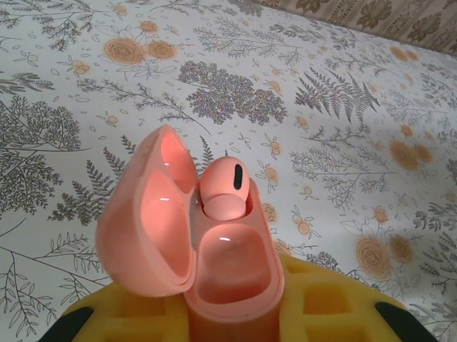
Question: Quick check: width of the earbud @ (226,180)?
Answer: The earbud @ (226,180): about 0.6 inches.

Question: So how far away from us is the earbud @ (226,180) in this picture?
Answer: The camera is 3.5 inches from the earbud @ (226,180).

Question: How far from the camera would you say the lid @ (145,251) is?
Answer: Its depth is about 2.1 inches.

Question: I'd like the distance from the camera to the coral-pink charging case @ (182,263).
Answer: That's 2.6 inches.

